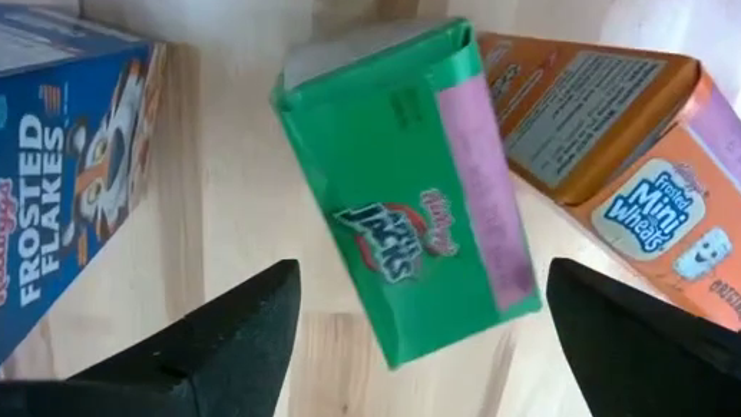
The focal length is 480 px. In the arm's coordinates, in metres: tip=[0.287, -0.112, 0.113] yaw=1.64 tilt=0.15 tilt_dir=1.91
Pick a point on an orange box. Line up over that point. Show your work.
Orange box: pixel (652, 152)
Spot straight below the gripper: (436, 286)
Gap right in the image ~ 0.048 m
Gap up in the image ~ 0.031 m
Image right, in the arm's axes = (cos(yaw), sin(yaw)) = (cos(1.64), sin(1.64)) = (-0.069, 0.998)
Image up, in the arm's axes = (-sin(yaw), cos(yaw)) = (-0.998, -0.069)
Move = gap right * image right + gap up * image up = 0.048 * (-0.069, 0.998) + 0.031 * (-0.998, -0.069) = (-0.034, 0.046) m
New position = tip + move = (0.287, -0.112) + (-0.034, 0.046) = (0.253, -0.066) m
Distance to move = sqrt((-0.034)**2 + 0.046**2) = 0.057 m
Lined up before moving (within 0.02 m)? 0.057 >= 0.02, so no
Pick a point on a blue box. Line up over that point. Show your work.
Blue box: pixel (36, 194)
Spot straight below the gripper: (436, 286)
Gap right in the image ~ -0.090 m
Gap up in the image ~ 0.020 m
Image right, in the arm's axes = (cos(yaw), sin(yaw)) = (cos(1.64), sin(1.64)) = (-0.069, 0.998)
Image up, in the arm's axes = (-sin(yaw), cos(yaw)) = (-0.998, -0.069)
Move = gap right * image right + gap up * image up = -0.090 * (-0.069, 0.998) + 0.020 * (-0.998, -0.069) = (-0.014, -0.091) m
New position = tip + move = (0.287, -0.112) + (-0.014, -0.091) = (0.273, -0.203) m
Distance to move = sqrt((-0.014)**2 + (-0.091)**2) = 0.092 m
Lined up before moving (within 0.02 m)? 0.092 >= 0.02, so no
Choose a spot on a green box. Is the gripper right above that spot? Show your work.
Green box: pixel (409, 194)
Spot straight below the gripper: (436, 286)
Gap right in the image ~ -0.007 m
Gap up in the image ~ 0.024 m
Image right, in the arm's axes = (cos(yaw), sin(yaw)) = (cos(1.64), sin(1.64)) = (-0.069, 0.998)
Image up, in the arm's axes = (-sin(yaw), cos(yaw)) = (-0.998, -0.069)
Move = gap right * image right + gap up * image up = -0.007 * (-0.069, 0.998) + 0.024 * (-0.998, -0.069) = (-0.023, -0.009) m
New position = tip + move = (0.287, -0.112) + (-0.023, -0.009) = (0.264, -0.121) m
Distance to move = sqrt((-0.023)**2 + (-0.009)**2) = 0.025 m
Lined up (within 0.02 m)? 0.025 >= 0.02, so no
